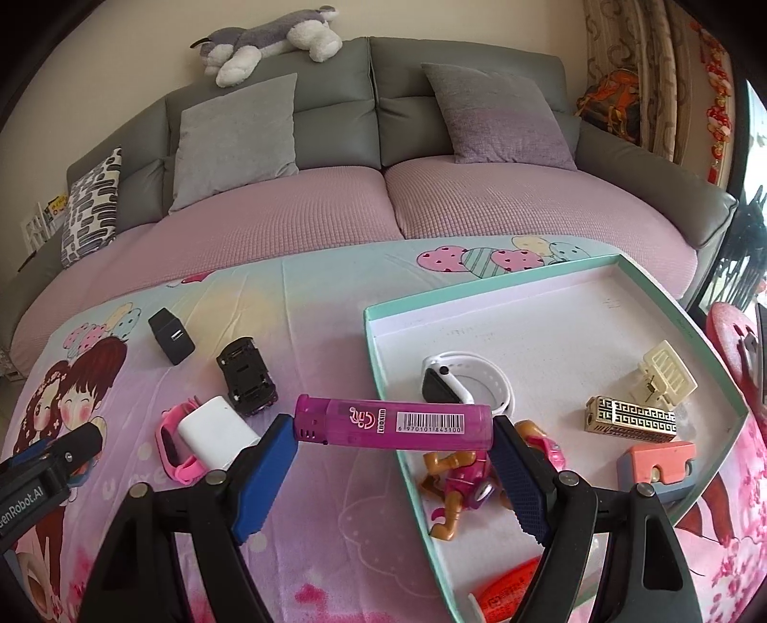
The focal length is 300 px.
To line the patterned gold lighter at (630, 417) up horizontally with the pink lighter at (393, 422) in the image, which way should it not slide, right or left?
Right.
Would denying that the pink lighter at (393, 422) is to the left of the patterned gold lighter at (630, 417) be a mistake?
Yes.
